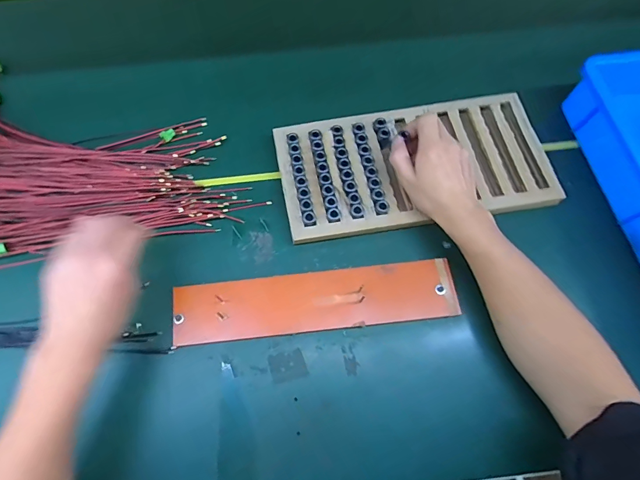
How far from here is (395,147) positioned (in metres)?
0.462

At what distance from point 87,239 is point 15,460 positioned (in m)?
0.190

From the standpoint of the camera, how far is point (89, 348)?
0.323 meters

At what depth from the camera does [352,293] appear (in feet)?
1.483

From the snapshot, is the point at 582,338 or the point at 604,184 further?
the point at 604,184

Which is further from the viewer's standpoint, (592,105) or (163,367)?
(592,105)

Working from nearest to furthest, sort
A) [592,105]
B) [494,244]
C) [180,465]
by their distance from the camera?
[180,465] → [494,244] → [592,105]

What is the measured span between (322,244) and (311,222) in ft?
0.111

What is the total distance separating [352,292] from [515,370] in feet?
0.649

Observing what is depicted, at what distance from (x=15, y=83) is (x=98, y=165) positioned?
267mm

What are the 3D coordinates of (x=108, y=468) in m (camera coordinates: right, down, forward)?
(-0.231, 0.249, 0.378)

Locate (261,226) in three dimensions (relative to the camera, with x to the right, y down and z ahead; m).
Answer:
(-0.080, -0.018, 0.489)

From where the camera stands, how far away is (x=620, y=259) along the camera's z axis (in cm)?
48.8

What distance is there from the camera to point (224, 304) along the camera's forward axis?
1.440 ft

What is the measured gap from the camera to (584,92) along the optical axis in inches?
19.71

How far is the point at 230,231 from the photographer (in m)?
0.482

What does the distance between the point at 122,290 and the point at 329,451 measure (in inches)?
10.96

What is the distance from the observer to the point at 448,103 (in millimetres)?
531

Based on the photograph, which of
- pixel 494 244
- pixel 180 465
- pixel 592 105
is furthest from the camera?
pixel 592 105

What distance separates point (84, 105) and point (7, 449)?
0.567m

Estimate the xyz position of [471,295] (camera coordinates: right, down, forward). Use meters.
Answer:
(0.180, 0.066, 0.458)

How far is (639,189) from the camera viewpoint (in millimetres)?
458
